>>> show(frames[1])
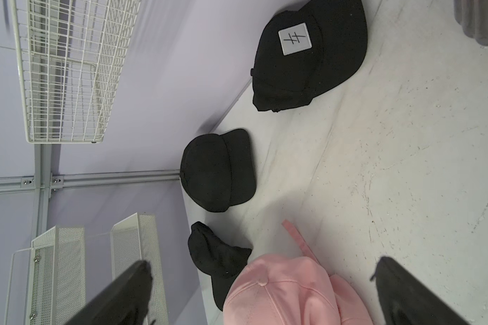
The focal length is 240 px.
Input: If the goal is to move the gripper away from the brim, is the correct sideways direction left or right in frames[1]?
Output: left
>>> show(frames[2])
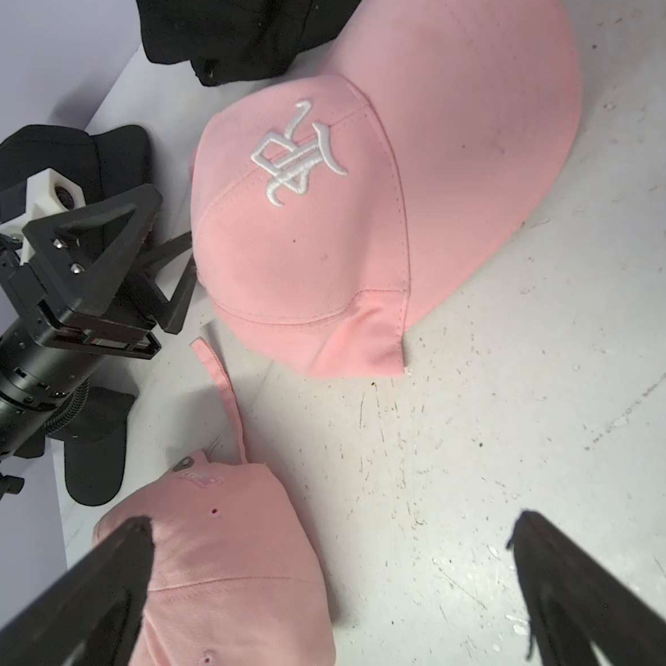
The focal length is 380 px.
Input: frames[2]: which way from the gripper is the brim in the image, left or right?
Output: right
